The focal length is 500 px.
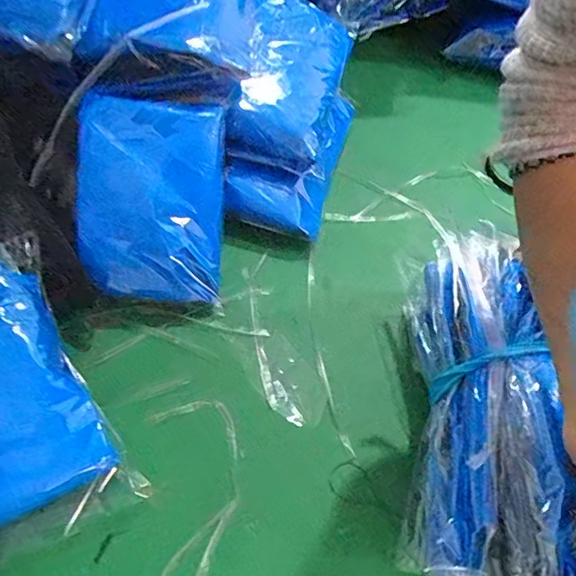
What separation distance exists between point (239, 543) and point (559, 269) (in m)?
0.373

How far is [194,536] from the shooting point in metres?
0.477

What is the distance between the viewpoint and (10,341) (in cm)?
47.5

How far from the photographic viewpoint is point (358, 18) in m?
0.718

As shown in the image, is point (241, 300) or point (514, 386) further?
point (241, 300)

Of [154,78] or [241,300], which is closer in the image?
[154,78]

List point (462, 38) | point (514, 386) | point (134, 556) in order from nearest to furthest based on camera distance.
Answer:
point (514, 386), point (134, 556), point (462, 38)

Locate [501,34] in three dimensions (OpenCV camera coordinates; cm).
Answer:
(34.3, -40.7, 80.5)

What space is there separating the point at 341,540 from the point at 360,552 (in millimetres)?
21

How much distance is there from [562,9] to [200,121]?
0.399 metres

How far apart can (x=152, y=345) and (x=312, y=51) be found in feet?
1.426

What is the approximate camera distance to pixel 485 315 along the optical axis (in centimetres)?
45.2

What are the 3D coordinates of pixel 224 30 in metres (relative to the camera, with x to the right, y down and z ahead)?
(-0.073, -0.294, 0.573)

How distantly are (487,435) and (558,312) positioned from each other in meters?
0.137

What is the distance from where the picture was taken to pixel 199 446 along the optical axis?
0.519 m

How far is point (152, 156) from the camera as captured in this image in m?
0.552

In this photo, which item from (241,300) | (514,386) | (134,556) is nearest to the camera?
(514,386)

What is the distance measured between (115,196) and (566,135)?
0.431m

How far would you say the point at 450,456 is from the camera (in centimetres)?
42.7

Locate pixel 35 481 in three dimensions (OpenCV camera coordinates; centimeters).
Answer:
(-23.0, 17.6, 45.5)

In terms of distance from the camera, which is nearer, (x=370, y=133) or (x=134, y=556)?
(x=134, y=556)

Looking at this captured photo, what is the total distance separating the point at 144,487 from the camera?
489 mm

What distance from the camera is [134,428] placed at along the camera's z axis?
0.525 m
